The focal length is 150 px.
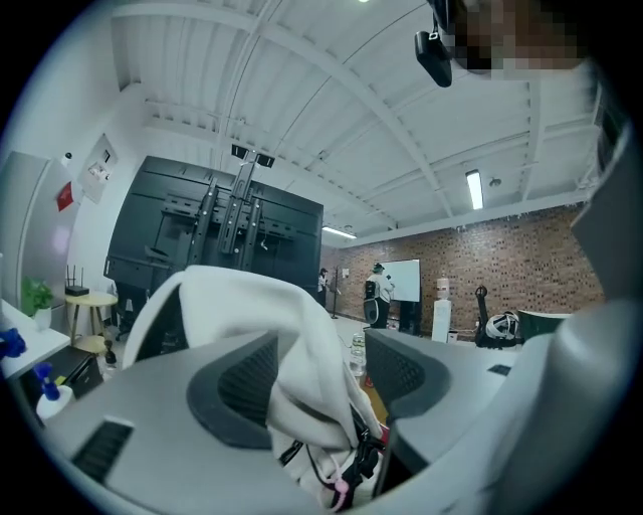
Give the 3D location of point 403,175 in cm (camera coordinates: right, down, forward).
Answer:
(151.1, -148.1, 238.7)

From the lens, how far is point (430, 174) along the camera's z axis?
6.468 ft

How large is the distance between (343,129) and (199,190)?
75.18 inches

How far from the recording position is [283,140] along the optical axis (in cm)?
188.2

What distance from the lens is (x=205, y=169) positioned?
717mm

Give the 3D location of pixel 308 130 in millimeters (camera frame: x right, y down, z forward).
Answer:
(-165, -1707, 1699)

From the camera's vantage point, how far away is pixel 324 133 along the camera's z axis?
5.715ft

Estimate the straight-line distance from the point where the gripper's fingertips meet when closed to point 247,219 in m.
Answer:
0.76

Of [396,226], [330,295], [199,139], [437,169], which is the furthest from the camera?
[330,295]

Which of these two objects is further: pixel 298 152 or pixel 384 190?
pixel 384 190

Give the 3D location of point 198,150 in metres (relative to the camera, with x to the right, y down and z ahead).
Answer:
(-2.123, -1.829, 1.860)

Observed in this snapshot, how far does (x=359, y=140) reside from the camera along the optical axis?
5.917 feet

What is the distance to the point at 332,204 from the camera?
3.76m

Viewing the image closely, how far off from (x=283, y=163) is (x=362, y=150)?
50.86 inches

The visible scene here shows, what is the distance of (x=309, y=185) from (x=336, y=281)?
3.80 metres

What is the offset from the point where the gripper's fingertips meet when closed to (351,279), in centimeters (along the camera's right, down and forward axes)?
(111.3, 81.6, 543.0)

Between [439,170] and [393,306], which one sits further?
[393,306]

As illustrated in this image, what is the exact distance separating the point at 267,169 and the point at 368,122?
190.6 cm

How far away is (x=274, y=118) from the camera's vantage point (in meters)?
1.50

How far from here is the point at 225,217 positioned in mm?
665

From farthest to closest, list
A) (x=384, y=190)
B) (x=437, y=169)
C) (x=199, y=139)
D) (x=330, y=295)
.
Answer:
(x=330, y=295)
(x=384, y=190)
(x=437, y=169)
(x=199, y=139)

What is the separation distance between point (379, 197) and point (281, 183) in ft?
7.20

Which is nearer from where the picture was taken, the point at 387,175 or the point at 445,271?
the point at 387,175

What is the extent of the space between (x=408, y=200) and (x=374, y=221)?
1524 mm

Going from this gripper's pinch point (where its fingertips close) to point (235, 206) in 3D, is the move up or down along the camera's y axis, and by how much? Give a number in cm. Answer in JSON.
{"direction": "up", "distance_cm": 30.6}

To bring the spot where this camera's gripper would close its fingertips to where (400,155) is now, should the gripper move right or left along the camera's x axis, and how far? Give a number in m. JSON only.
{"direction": "right", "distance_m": 1.226}

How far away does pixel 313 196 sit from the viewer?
11.279 feet
